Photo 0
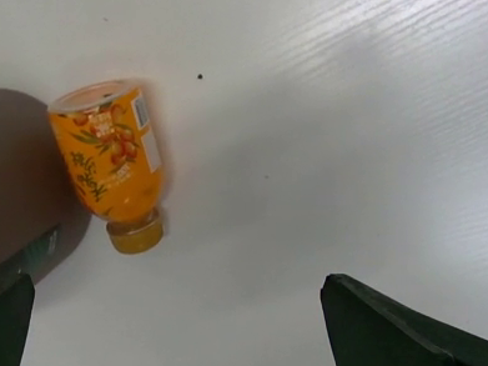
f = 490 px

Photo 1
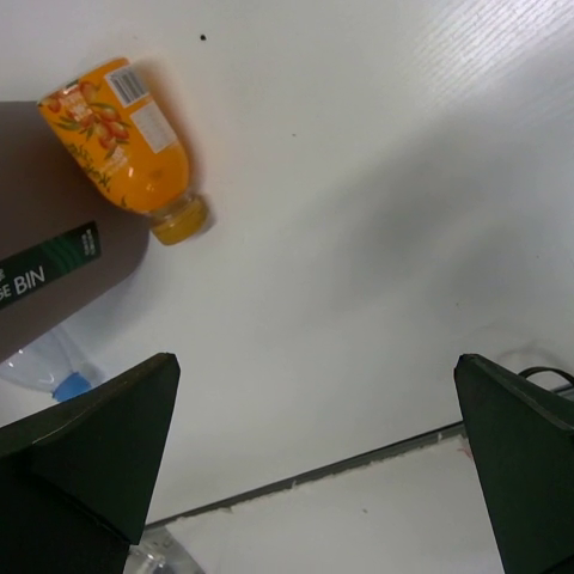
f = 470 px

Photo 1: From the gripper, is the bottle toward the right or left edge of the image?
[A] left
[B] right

[A] left

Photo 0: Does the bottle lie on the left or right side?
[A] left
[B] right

[A] left

